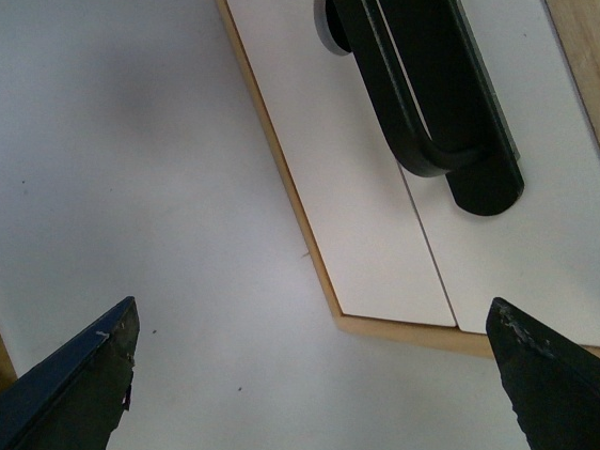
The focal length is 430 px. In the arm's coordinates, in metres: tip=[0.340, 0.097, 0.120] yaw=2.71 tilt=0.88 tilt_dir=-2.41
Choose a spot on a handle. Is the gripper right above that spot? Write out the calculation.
Handle: at (421, 72)
Spot straight below the gripper: (153, 318)
Offset right in the picture ≈ 0.051 m
Offset up in the picture ≈ 0.084 m
Picture right, in the arm's axes = (cos(yaw), sin(yaw)) = (cos(2.71), sin(2.71)) = (-0.908, 0.418)
Picture up, in the arm's axes = (-sin(yaw), cos(yaw)) = (-0.418, -0.908)
Move = offset right * picture right + offset up * picture up = 0.051 * (-0.908, 0.418) + 0.084 * (-0.418, -0.908) = (-0.081, -0.055) m
New position = tip + move = (0.340, 0.097) + (-0.081, -0.055) = (0.259, 0.042) m
Length of the move = sqrt((-0.081)^2 + (-0.055)^2) = 0.098 m
Lined up (within 0.02 m)? 0.098 >= 0.02, so no
